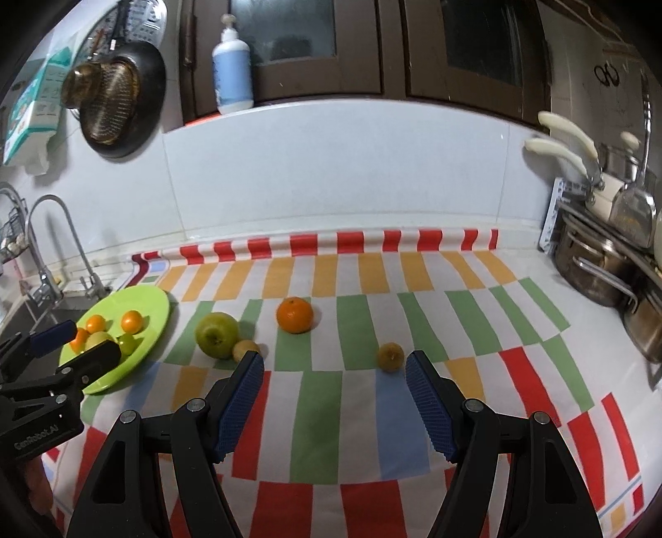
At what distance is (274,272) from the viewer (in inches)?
15.00

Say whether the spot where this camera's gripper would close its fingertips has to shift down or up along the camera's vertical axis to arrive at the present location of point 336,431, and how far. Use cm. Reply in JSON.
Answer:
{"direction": "down", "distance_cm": 8.3}

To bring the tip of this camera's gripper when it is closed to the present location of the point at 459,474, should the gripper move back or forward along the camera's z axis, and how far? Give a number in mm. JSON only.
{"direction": "back", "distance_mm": 84}

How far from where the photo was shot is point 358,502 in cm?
13.2

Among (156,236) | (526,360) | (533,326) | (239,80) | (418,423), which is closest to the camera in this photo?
(418,423)

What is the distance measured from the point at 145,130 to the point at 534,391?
634mm

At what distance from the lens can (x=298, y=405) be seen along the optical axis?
0.204 m

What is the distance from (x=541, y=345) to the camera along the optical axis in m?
0.226

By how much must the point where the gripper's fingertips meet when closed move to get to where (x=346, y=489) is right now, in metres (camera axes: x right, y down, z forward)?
(0.008, 0.112, 0.012)

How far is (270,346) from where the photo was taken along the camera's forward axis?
0.863ft

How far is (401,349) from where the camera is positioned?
0.737 ft

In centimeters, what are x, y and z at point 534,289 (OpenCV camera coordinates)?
(29.7, 0.6, 29.3)

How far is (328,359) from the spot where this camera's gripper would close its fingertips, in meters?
0.123

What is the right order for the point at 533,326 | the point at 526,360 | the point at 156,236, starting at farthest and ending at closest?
the point at 156,236, the point at 533,326, the point at 526,360

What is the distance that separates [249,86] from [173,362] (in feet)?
1.326

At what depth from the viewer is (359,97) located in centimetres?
34.2

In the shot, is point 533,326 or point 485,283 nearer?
point 533,326

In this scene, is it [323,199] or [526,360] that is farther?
[323,199]

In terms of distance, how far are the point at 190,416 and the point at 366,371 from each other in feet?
0.623

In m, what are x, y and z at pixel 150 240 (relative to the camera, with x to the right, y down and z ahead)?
(-0.370, -0.089, 0.409)

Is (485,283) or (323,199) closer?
(485,283)

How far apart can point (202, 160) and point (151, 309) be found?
244 mm

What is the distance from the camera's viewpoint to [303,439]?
0.178m

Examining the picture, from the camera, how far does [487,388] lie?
0.198 m

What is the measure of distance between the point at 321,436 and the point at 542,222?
56.9cm

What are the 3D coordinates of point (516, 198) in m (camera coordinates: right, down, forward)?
(0.346, -0.166, 0.376)

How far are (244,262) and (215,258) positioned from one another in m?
0.059
